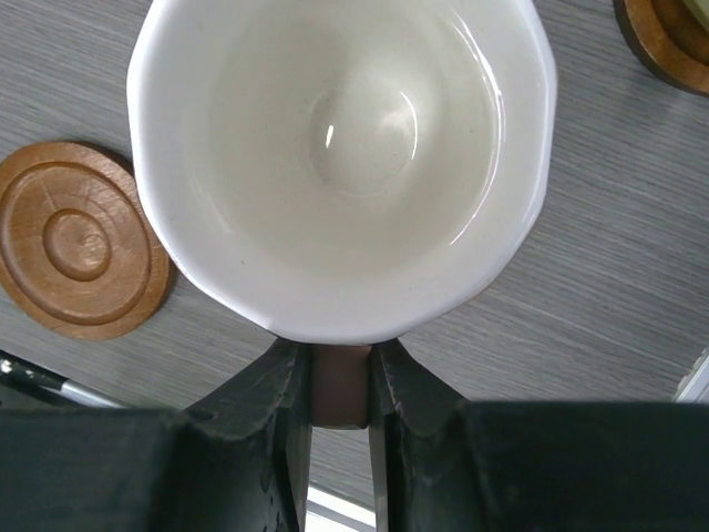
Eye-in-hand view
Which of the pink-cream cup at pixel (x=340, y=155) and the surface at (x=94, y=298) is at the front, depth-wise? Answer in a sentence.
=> The pink-cream cup at pixel (x=340, y=155) is closer to the camera.
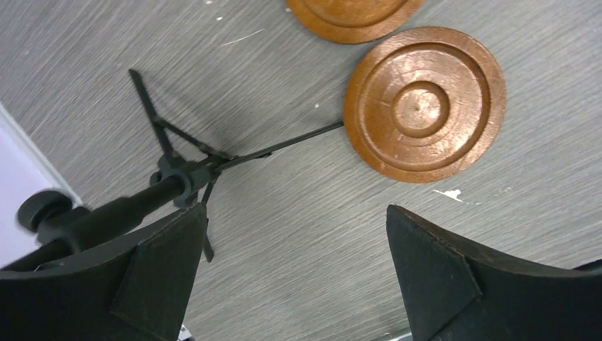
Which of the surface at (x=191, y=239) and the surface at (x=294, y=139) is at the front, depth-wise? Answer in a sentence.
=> The surface at (x=191, y=239) is closer to the camera.
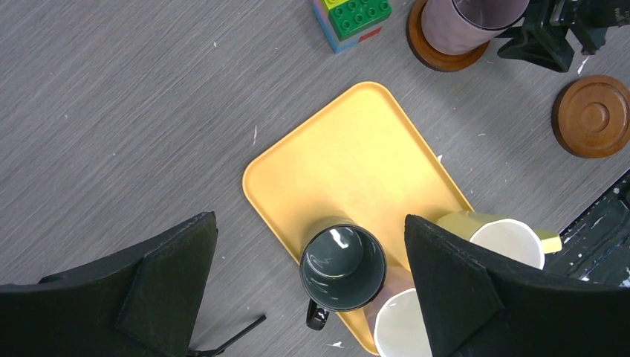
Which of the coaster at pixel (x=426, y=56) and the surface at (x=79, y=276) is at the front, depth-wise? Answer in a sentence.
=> The surface at (x=79, y=276) is closer to the camera.
